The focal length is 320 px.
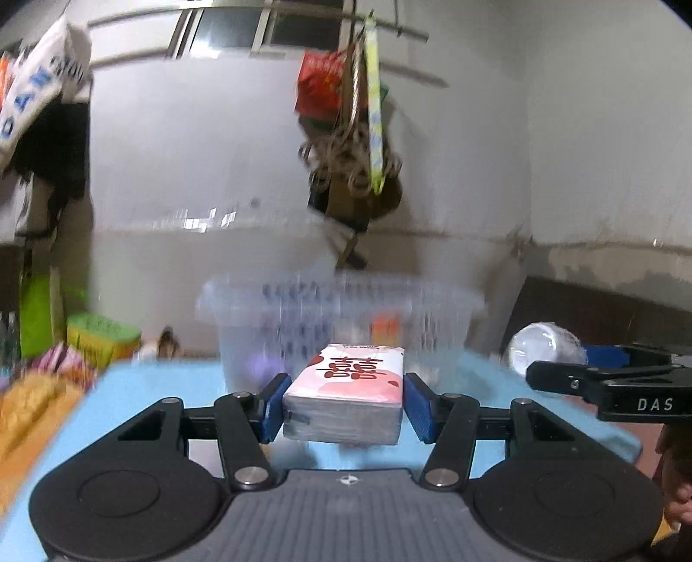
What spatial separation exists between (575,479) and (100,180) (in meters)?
1.319

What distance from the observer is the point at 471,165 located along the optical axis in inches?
46.39

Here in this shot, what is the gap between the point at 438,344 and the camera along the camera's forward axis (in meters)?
0.304

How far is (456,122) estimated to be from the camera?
112.8 centimetres

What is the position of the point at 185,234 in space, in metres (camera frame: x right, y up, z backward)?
(-0.540, 0.240, -0.973)

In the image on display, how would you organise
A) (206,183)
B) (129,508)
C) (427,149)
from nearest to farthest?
(129,508) < (206,183) < (427,149)

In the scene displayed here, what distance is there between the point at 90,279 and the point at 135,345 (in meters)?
0.319

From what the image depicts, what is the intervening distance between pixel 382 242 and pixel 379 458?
972 millimetres

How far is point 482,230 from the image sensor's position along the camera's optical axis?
4.077ft

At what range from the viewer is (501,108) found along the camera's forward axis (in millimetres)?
1160

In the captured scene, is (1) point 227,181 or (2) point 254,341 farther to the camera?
(1) point 227,181

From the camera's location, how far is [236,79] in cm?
90.4

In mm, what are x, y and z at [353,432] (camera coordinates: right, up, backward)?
(3, -51, -123)

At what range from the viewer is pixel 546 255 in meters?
1.221

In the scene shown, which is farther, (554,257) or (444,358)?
(554,257)

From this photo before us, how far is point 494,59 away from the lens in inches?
43.55

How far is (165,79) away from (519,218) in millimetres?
1585
